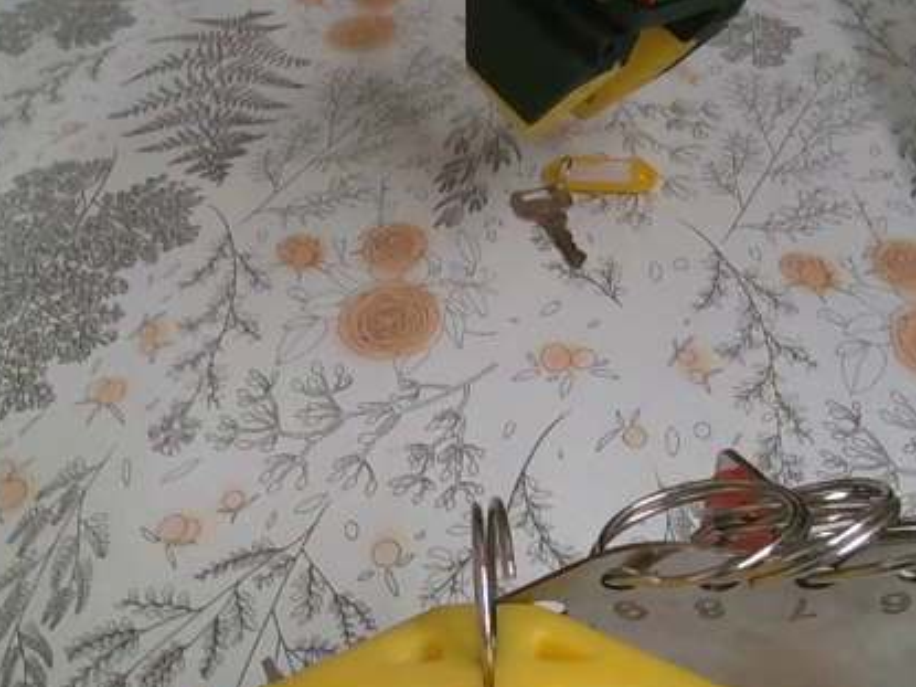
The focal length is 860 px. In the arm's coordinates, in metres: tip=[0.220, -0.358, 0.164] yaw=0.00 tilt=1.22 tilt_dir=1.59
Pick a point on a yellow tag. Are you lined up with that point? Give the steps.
Yellow tag: at (588, 175)
Where the gripper would land if lowered vertically: below the picture
Gap right in the picture: about 0.039 m
Gap up in the picture: about 0.271 m
Picture right, in the arm's axes = (cos(yaw), sin(yaw)) = (cos(0.00), sin(0.00)) = (1.000, 0.000)
Picture up, in the arm's axes = (-sin(yaw), cos(yaw)) = (0.000, 1.000)
Move = gap right * picture right + gap up * picture up = 0.039 * (1.000, 0.000) + 0.271 * (0.000, 1.000) = (0.039, 0.271) m
Target = tip + move = (0.220, -0.358) + (0.039, 0.271) = (0.259, -0.087) m
Distance to move = sqrt(0.039^2 + 0.271^2) = 0.274 m
Lined up (within 0.02 m)? 0.274 >= 0.02, so no
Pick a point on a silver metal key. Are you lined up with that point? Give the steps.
Silver metal key: at (544, 208)
Where the gripper would land if lowered vertically: below the picture
Gap right in the picture: about 0.019 m
Gap up in the picture: about 0.252 m
Picture right, in the arm's axes = (cos(yaw), sin(yaw)) = (cos(0.00), sin(0.00)) = (1.000, 0.000)
Picture up, in the arm's axes = (-sin(yaw), cos(yaw)) = (0.000, 1.000)
Move = gap right * picture right + gap up * picture up = 0.019 * (1.000, 0.000) + 0.252 * (0.000, 1.000) = (0.019, 0.252) m
Target = tip + move = (0.220, -0.358) + (0.019, 0.252) = (0.239, -0.106) m
Distance to move = sqrt(0.019^2 + 0.252^2) = 0.253 m
Lined up (within 0.02 m)? 0.253 >= 0.02, so no
